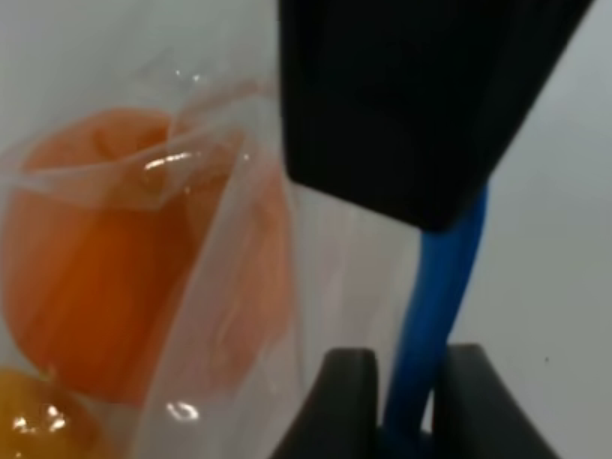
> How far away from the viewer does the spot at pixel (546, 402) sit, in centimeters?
About 21.3 cm.
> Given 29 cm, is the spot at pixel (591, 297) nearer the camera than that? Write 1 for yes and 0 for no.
1
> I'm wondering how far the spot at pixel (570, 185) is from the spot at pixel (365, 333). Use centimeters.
It's about 6.4 cm.
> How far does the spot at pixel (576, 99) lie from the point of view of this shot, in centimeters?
23.1 cm, roughly.
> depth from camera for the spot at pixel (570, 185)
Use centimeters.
I'd estimate 22.5 cm.
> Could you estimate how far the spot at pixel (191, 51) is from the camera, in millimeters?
Approximately 250 mm.
